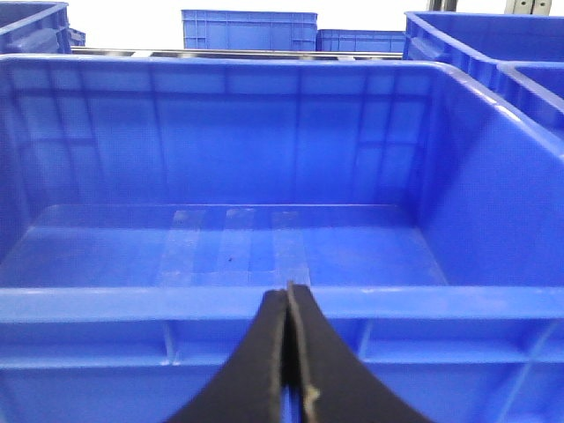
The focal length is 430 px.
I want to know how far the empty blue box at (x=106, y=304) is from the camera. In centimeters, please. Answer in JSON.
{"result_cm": 13.9}

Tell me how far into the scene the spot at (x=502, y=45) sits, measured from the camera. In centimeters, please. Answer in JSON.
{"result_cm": 62.7}

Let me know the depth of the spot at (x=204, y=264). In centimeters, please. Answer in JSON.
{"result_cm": 37.6}

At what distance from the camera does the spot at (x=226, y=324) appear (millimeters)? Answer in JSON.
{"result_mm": 145}

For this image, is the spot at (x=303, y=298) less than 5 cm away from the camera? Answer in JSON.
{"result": false}

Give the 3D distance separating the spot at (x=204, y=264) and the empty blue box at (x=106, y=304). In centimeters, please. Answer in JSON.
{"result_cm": 23.8}

